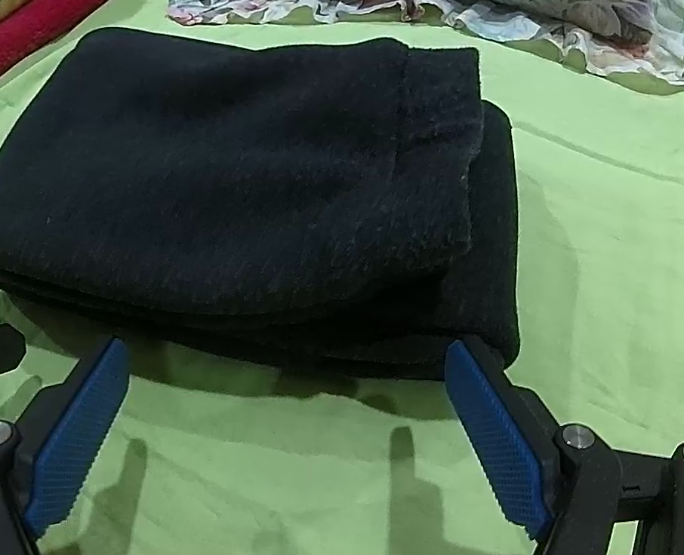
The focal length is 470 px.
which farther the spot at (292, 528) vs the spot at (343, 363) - the spot at (343, 363)
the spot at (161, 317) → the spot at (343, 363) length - 3 inches
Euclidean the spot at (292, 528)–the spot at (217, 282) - 4 inches
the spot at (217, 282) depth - 5 inches
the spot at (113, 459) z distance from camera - 6 inches
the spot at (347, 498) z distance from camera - 6 inches
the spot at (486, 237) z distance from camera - 6 inches
